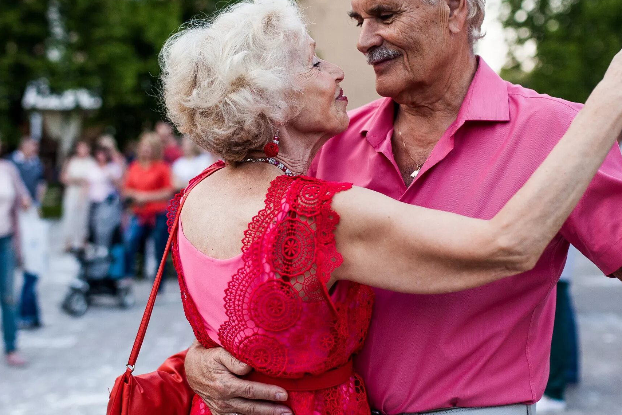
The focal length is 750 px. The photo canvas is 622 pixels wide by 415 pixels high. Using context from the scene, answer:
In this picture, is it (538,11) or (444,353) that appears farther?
(538,11)

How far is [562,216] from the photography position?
144cm

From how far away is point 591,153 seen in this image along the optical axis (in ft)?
4.71

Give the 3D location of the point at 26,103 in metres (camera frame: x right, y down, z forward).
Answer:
(-8.47, -3.09, 21.89)

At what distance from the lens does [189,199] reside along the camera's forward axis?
6.08ft

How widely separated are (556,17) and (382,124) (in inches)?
785

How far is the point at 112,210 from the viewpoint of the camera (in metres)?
9.27

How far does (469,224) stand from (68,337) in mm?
7015

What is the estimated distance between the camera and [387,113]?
7.07ft

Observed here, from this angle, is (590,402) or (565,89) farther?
(565,89)

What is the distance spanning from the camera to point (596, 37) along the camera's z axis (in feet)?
47.6

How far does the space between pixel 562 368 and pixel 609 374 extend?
112 cm

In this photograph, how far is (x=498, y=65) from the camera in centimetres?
2252

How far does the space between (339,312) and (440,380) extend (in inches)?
12.8

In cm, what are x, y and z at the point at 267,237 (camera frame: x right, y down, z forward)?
(-9, 6, 160)

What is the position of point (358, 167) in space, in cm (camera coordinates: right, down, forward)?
(13, -11, 208)

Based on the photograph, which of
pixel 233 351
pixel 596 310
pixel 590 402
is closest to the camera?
pixel 233 351

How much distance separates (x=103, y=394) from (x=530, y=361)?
4.74 meters

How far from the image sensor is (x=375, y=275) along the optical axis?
5.13ft

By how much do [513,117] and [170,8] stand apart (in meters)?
23.4

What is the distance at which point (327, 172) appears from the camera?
216cm

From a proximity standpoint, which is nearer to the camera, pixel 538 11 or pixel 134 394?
pixel 134 394

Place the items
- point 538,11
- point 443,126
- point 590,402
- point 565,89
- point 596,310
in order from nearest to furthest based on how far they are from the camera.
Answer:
point 443,126, point 590,402, point 596,310, point 565,89, point 538,11
